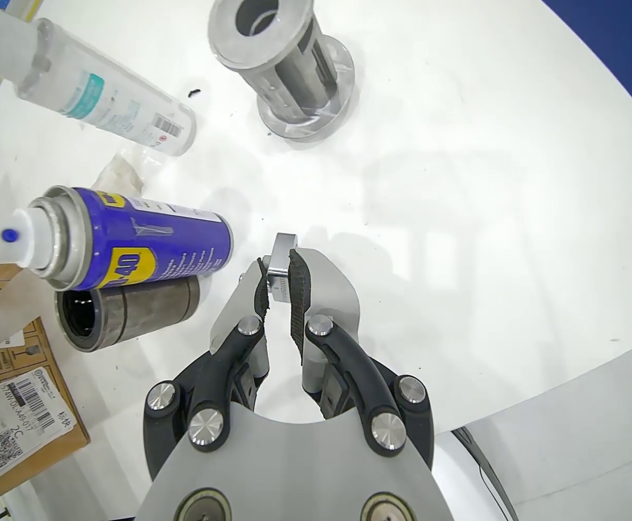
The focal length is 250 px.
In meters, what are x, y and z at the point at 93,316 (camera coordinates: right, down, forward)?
(-0.136, 0.034, 0.146)

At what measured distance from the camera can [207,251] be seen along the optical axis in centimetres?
14.9

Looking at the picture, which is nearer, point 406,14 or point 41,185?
point 406,14

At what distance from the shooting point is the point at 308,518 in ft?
0.15

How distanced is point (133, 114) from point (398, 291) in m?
0.18

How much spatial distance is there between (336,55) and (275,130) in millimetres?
51

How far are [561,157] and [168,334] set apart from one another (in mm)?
273

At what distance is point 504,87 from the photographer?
0.12 m

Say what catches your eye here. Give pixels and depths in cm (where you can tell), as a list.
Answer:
- small metal block (282, 251): 12.2 cm
- blue spray can (144, 246): 11.0 cm
- steel sleeve (123, 309): 13.1 cm
- flanged metal bushing (295, 79): 10.4 cm
- label (24, 402)
- clear labelled bottle (102, 101)

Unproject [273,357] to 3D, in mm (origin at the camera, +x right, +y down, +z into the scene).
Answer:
(-29, 65, 167)

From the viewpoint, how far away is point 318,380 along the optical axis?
0.09 m

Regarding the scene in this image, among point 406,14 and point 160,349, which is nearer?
point 406,14

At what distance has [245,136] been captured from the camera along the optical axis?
164 millimetres

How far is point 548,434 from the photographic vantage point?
661 mm

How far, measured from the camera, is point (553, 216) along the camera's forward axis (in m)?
0.11

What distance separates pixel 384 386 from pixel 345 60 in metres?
0.15

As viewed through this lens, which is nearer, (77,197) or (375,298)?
(77,197)

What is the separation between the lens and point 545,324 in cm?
11.6
